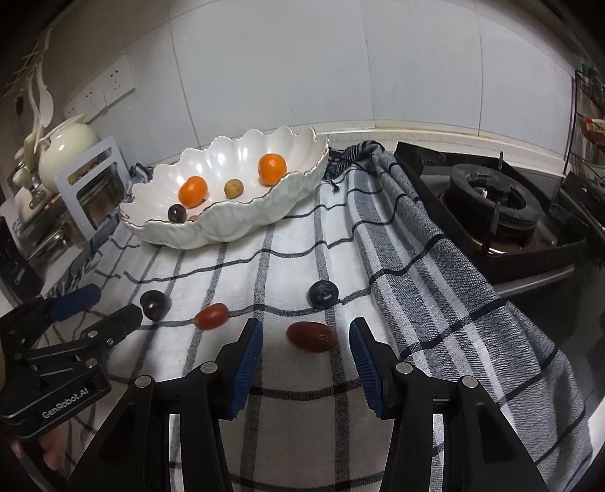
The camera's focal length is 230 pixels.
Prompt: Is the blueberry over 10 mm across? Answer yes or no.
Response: Yes

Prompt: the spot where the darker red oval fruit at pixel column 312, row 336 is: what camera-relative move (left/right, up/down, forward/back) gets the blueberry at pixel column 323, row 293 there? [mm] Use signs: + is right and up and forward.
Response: -9, -24, -22

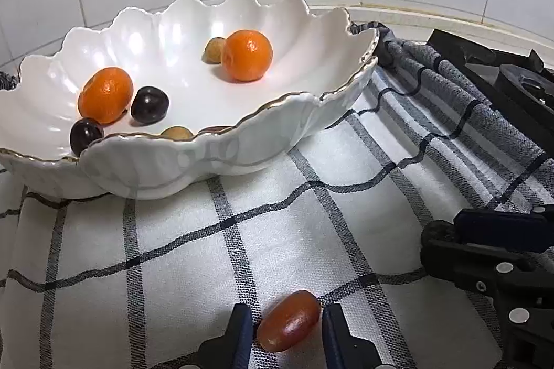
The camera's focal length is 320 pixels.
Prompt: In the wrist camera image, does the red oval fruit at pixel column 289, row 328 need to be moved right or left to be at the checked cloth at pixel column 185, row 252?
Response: left

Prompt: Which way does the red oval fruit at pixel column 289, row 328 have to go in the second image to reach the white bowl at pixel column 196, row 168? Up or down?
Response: up

